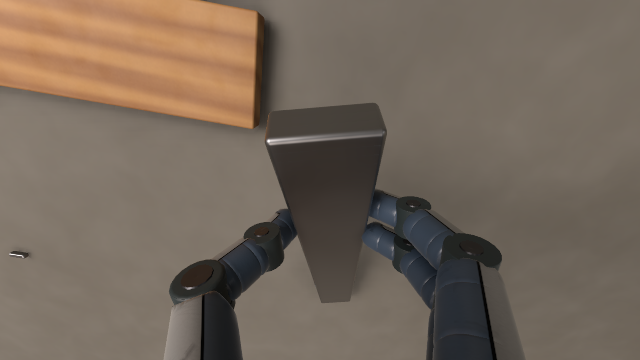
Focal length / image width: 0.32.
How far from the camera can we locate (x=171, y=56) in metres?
0.163

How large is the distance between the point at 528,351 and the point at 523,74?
1.218ft

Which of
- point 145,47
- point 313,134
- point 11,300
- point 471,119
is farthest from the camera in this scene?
point 11,300

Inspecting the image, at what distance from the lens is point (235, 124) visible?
181 mm

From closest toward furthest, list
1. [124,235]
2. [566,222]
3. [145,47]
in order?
[145,47] → [566,222] → [124,235]

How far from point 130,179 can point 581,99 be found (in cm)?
40.6

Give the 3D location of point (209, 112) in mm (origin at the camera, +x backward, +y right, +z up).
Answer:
(-178, -87, 53)

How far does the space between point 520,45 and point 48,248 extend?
51.7 centimetres

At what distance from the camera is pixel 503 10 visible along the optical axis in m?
0.158

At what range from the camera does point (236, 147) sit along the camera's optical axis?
0.208 metres

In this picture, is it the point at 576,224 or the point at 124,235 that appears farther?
the point at 124,235

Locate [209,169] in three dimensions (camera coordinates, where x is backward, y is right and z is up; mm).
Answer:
(-218, -107, 10)

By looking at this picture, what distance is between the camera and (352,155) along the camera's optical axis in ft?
0.223

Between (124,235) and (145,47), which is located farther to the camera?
(124,235)

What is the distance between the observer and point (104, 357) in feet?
1.196

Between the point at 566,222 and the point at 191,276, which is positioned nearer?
the point at 191,276

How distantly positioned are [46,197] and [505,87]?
0.451m

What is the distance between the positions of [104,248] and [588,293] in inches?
22.46

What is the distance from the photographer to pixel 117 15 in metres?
0.154

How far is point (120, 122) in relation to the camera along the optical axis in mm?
203

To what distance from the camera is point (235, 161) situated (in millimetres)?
214

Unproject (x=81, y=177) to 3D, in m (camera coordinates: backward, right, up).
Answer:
(-0.228, -0.241, 0.003)

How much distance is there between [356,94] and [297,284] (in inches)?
8.92
